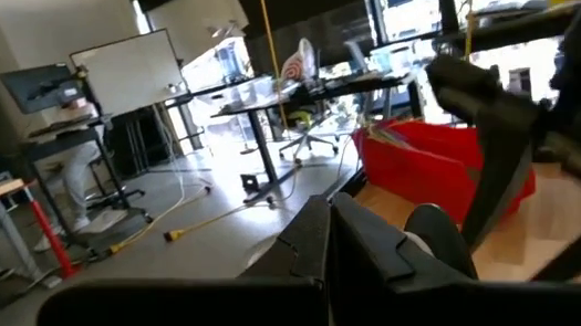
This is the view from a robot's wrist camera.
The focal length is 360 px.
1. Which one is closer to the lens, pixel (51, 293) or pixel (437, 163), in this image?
pixel (437, 163)
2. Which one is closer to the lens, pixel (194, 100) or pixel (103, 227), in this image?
pixel (103, 227)
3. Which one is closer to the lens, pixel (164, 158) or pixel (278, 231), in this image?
pixel (278, 231)
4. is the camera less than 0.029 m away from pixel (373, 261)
no
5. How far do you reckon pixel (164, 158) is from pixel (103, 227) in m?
2.1
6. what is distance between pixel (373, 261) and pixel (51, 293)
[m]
3.1
